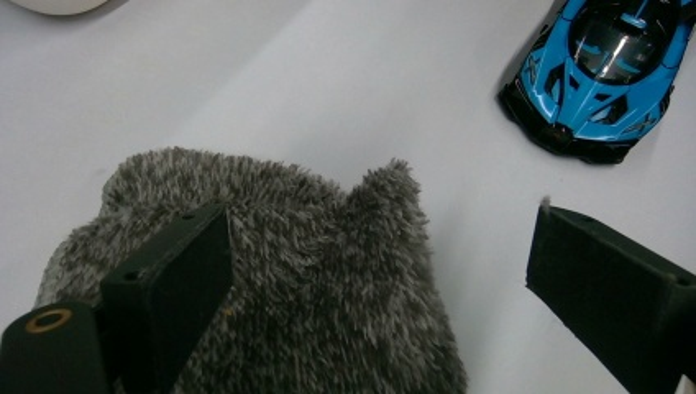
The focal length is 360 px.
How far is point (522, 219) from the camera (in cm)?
16.3
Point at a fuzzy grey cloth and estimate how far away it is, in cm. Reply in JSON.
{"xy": [329, 324], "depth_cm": 10.7}
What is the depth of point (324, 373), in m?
0.102
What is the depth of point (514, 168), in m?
0.174
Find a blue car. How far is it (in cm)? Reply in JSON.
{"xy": [586, 94], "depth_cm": 16.7}
